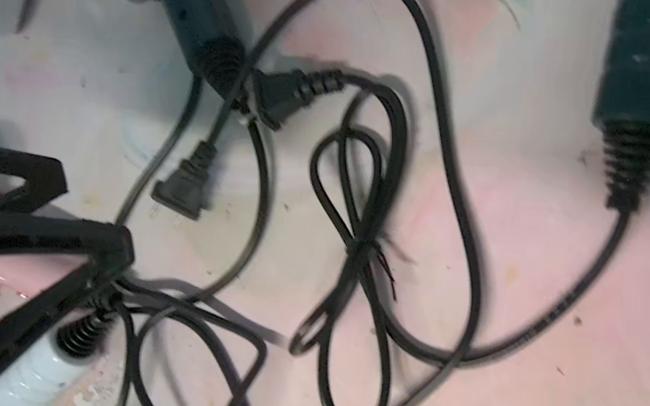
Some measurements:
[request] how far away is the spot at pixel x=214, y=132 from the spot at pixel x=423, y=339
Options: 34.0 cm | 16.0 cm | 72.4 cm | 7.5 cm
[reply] 16.0 cm
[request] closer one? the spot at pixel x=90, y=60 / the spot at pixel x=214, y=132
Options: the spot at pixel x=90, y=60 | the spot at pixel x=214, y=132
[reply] the spot at pixel x=214, y=132
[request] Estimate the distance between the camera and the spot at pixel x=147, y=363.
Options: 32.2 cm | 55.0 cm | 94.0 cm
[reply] 32.2 cm
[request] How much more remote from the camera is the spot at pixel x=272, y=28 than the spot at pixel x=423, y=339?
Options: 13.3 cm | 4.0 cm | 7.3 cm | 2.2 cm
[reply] 7.3 cm
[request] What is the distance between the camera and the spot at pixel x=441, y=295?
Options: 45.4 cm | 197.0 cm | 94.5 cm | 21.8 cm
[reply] 21.8 cm
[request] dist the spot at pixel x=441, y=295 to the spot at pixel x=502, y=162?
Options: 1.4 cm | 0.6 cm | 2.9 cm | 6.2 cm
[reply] 6.2 cm
